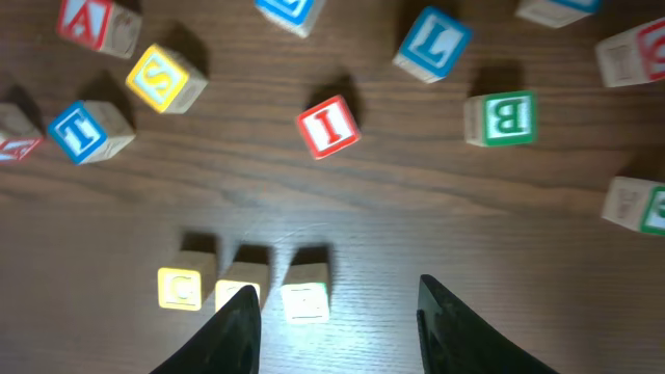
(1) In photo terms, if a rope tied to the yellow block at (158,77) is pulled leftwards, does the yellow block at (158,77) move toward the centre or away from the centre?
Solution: Away from the centre.
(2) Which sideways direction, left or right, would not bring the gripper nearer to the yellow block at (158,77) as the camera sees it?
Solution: Right.
